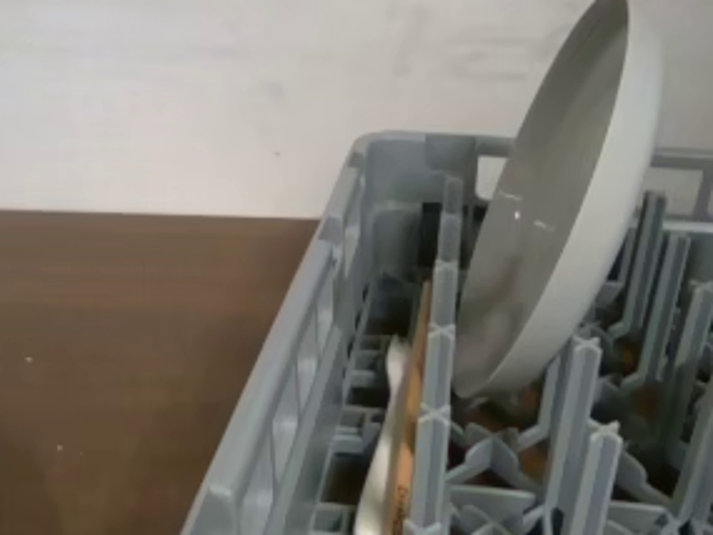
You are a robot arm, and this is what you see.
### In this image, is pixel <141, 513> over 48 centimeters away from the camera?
No

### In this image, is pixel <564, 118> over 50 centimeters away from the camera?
No

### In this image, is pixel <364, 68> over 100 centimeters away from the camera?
No

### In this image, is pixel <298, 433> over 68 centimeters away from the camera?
No

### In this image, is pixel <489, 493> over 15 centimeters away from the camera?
Yes

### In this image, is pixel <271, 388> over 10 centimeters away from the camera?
Yes

